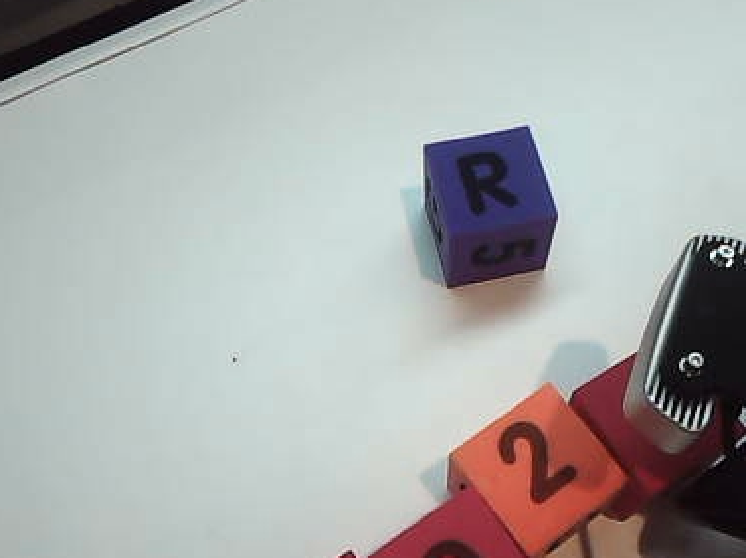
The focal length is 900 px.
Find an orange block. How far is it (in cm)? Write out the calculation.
Position in the image: (539, 465)
Endpoints: (492, 423), (575, 529)
Size in pixels = √((575 - 492)² + (529 - 423)²) = 135 px
Actual size ≈ 5.1 cm
Depth = focal length × actual size / size in pixels = 900 × 5.1 / 135 = 34.0 cm
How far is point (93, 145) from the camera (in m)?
0.467
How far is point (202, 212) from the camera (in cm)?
45.1
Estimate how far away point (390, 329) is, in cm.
42.7
